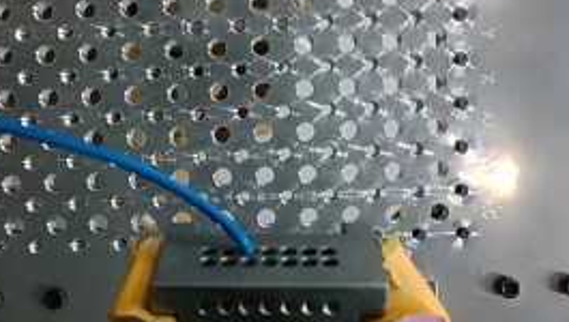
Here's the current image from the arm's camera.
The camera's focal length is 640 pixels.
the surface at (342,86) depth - 30 cm.
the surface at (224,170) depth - 30 cm.
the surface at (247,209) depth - 30 cm.
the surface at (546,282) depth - 30 cm.
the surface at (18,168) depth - 30 cm.
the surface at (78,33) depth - 30 cm.
